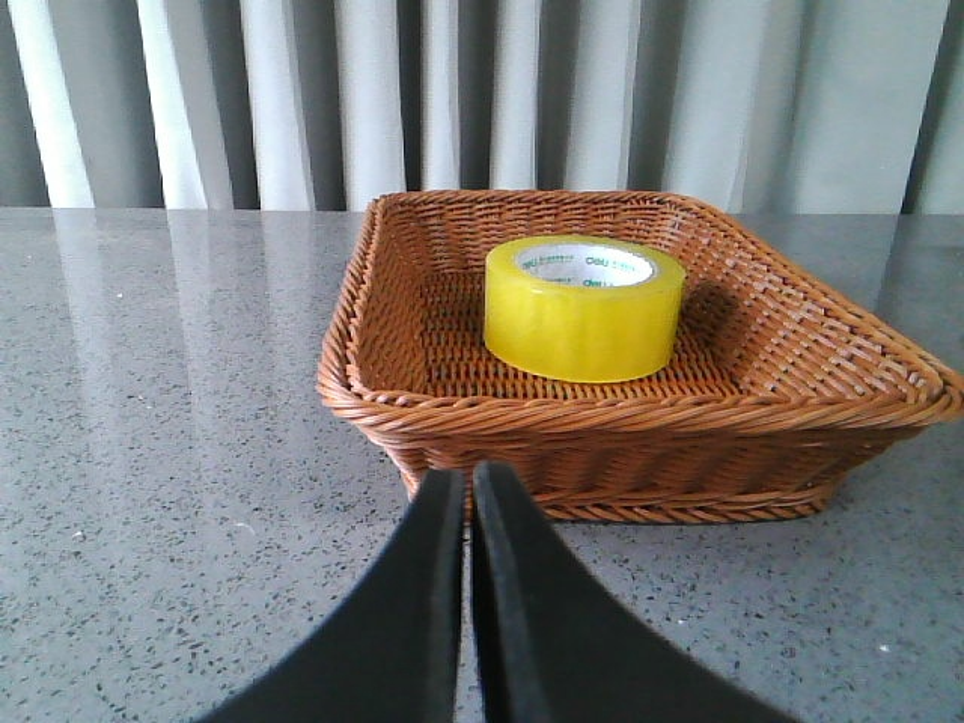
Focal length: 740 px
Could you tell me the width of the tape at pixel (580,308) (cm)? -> Somewhere near 10.6cm.
